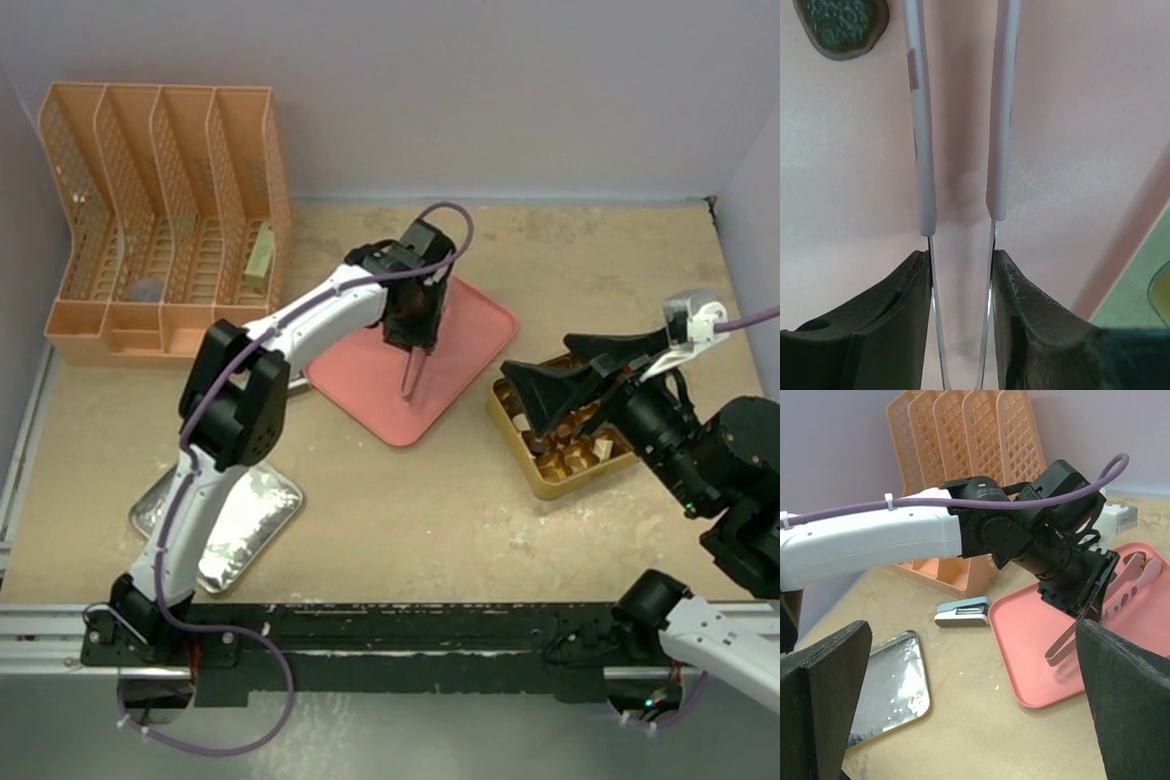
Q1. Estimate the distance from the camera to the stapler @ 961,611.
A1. 0.640 m.

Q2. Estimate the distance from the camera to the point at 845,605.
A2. 0.827 m.

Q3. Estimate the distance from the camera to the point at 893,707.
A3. 0.587 m.

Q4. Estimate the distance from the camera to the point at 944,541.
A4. 0.345 m.

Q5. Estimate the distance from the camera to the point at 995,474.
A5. 0.788 m.

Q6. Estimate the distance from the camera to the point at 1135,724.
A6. 0.093 m.

